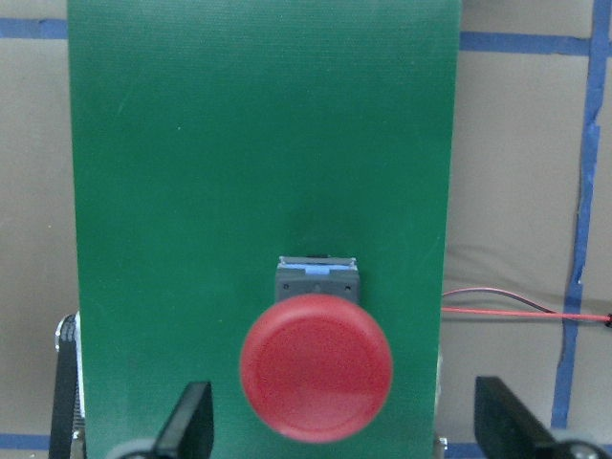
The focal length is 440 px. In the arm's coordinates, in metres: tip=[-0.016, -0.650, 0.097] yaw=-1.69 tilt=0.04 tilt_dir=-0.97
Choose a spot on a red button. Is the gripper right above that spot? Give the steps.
Red button: at (317, 365)
Where the gripper would land: (340, 389)
Gap right in the picture ≈ -0.009 m
Gap up in the picture ≈ 0.018 m
Picture right, in the arm's axes = (cos(yaw), sin(yaw)) = (cos(-1.69), sin(-1.69)) = (-0.119, -0.993)
Picture up, in the arm's axes = (-sin(yaw), cos(yaw)) = (0.993, -0.119)
Move = gap right · picture right + gap up · picture up = -0.009 · (-0.119, -0.993) + 0.018 · (0.993, -0.119) = (0.019, 0.007) m
Goal = tip + move = (-0.016, -0.650) + (0.019, 0.007) = (0.003, -0.643) m
Distance to move = √(0.019² + 0.007²) = 0.02025 m
Lined up (within 0.02 m)? 0.02025 ≥ 0.02, so no
